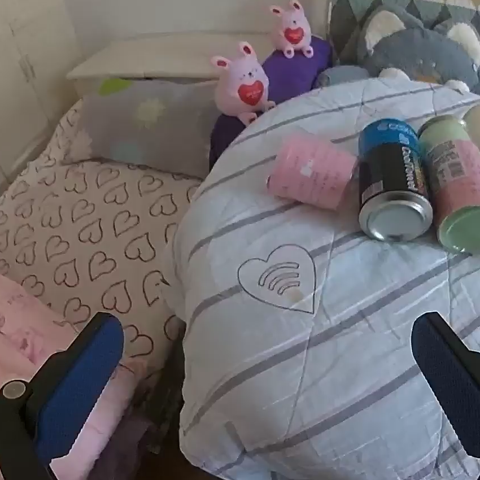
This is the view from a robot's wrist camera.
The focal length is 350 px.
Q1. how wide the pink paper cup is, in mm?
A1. 65 millimeters

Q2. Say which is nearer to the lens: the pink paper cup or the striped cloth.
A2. the striped cloth

